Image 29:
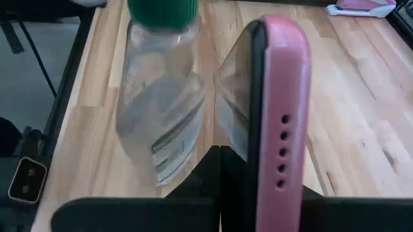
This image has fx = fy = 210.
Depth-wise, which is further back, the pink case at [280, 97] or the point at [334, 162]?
point at [334, 162]

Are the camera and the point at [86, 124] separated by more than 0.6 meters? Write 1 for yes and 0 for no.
0

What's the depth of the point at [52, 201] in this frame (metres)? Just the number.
0.244

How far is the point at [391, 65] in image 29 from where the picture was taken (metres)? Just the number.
0.454

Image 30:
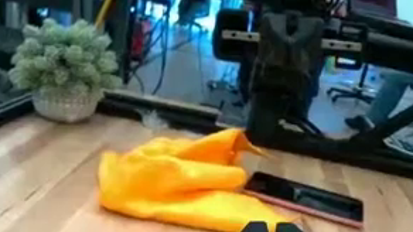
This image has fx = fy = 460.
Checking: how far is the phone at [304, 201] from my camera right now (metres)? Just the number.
0.562

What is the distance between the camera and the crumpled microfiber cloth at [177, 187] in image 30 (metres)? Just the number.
0.499

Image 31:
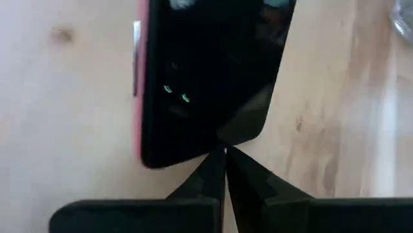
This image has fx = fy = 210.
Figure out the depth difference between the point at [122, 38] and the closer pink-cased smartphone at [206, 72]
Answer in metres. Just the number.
0.033

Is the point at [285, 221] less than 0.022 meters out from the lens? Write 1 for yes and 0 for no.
0

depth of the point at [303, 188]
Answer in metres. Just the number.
0.123

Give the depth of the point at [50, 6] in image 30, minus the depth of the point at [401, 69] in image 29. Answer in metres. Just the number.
2.957

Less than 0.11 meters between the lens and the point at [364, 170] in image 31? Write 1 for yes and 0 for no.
0

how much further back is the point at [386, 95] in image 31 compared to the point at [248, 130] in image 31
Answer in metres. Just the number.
0.046

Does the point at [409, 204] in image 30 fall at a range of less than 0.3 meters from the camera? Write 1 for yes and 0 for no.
0

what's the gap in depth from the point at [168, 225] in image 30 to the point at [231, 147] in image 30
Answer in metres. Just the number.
0.089

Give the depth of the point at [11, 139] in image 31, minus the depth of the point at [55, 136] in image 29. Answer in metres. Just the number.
-0.189

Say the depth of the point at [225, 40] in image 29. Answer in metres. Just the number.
0.431

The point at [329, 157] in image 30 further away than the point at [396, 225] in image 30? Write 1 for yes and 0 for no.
1

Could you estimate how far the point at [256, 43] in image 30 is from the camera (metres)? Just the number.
0.601

